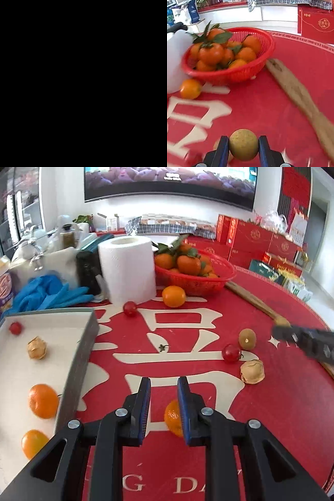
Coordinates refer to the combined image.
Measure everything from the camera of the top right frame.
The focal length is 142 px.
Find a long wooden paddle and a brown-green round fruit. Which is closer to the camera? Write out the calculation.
Long wooden paddle: pixel (311, 116), depth ≈ 16.9 cm
Brown-green round fruit: pixel (243, 148), depth ≈ 10.5 cm
Compare the depths: 10.5 < 16.9
Closer: brown-green round fruit
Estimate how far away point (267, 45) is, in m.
0.242
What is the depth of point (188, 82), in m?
0.218
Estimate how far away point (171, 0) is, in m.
1.494
